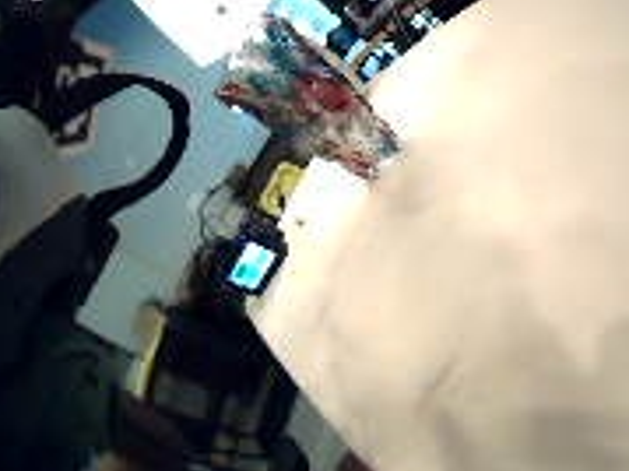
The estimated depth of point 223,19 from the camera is 171.0 cm.
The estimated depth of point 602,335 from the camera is 7.7 cm.
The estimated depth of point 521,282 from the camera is 12.9 cm.
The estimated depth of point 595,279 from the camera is 8.9 cm.
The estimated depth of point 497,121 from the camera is 19.9 cm.
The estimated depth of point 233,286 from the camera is 58.8 cm.
